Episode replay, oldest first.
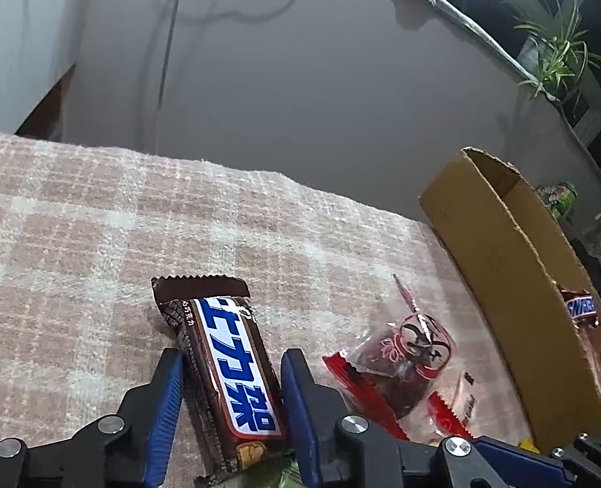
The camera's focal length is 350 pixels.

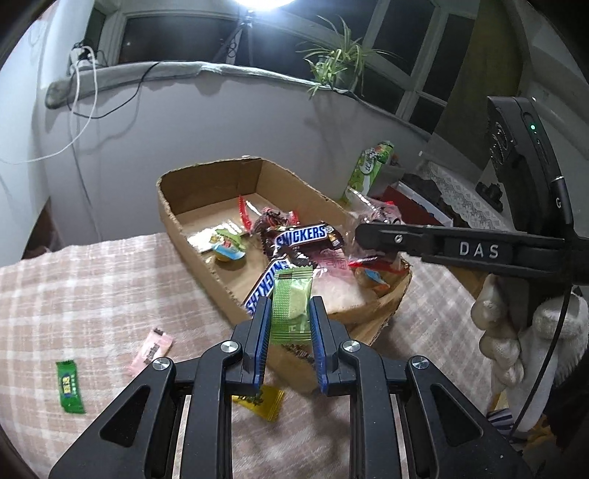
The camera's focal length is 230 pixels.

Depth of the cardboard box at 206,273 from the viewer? 156 mm.
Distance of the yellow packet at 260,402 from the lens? 135 mm.
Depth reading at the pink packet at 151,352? 140 mm.
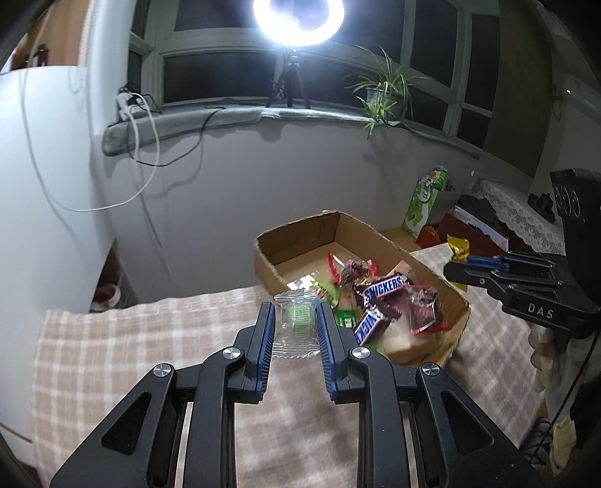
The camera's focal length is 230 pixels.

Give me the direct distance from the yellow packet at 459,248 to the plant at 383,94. 570 mm.
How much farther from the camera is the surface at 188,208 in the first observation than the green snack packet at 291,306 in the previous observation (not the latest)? 28 mm.
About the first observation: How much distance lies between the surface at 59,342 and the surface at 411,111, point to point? 653 mm.
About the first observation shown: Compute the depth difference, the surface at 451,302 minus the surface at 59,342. 121 mm.
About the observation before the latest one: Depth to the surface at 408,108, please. 1572 mm.
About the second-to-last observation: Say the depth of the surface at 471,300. 289 mm.
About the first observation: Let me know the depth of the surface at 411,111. 604 mm.
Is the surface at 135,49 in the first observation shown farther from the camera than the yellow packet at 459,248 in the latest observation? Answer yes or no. Yes.
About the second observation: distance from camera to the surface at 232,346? 80 mm.
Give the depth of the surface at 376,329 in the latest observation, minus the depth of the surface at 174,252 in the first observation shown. 62 mm.
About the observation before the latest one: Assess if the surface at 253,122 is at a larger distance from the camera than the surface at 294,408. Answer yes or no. Yes.
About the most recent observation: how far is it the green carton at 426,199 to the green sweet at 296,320 873 mm.
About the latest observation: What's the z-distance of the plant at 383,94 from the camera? 514 mm.
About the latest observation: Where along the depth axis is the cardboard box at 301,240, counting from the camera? 344 mm.
